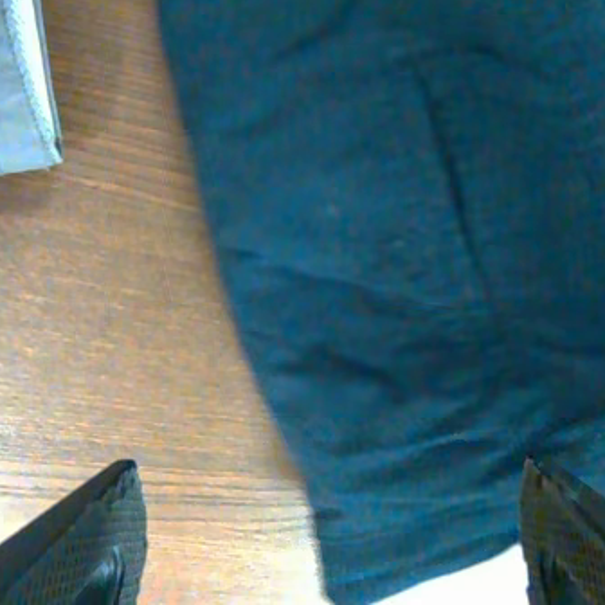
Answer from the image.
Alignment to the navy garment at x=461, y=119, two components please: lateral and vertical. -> Right: 0.064 m / up: 0.016 m
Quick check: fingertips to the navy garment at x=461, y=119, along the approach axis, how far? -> Approximately 0.233 m
